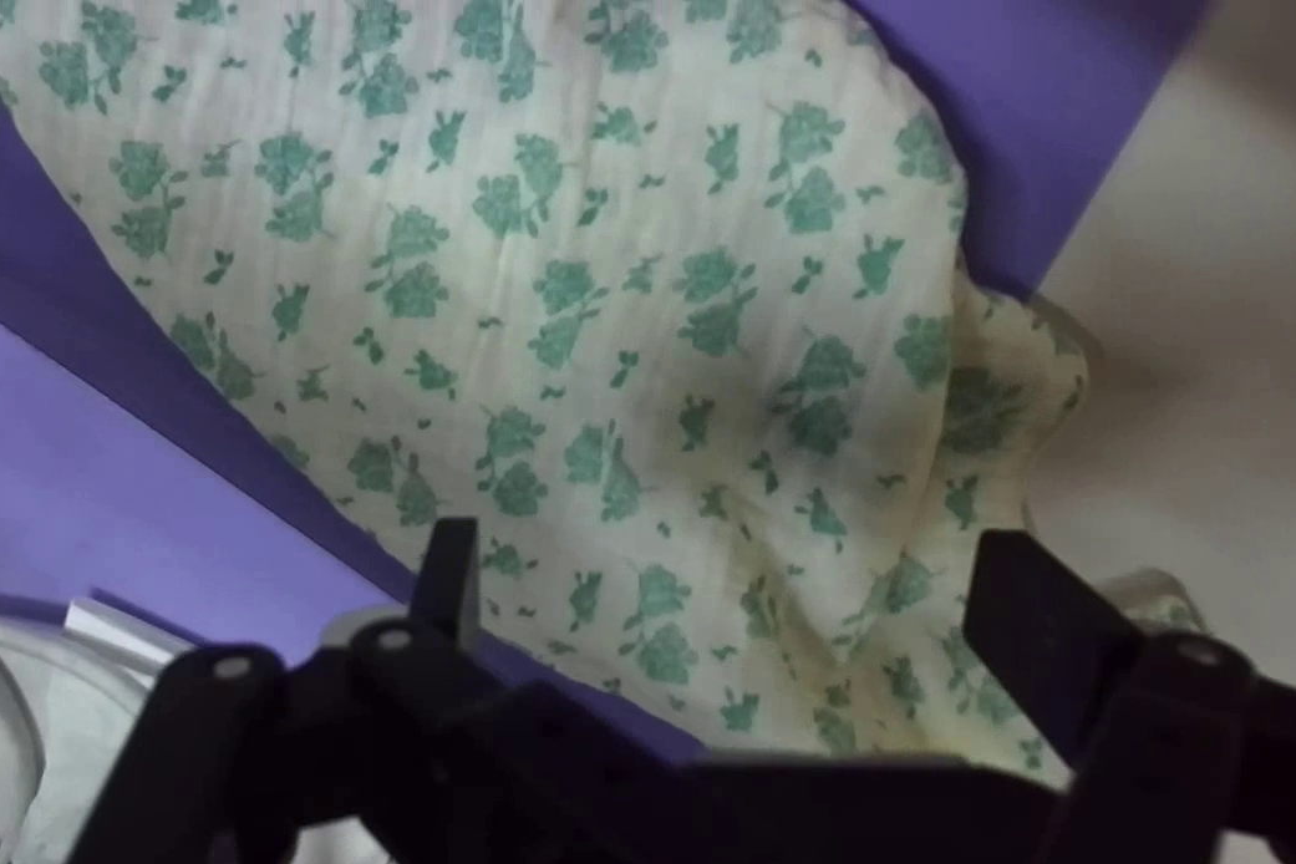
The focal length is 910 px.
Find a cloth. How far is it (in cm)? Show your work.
Location: (533, 240)
Opposite edges: (167, 329), (1079, 398)
Apparent span = sqrt((1079 - 167)**2 + (398 - 329)**2) = 915 px
True span ~ 22.3 cm
Distance from the camera = focal length * true span / apparent span = 910 * 22.3 / 915 = 22.2 cm
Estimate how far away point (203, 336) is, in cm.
23.5
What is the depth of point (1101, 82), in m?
0.202
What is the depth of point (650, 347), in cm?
21.3
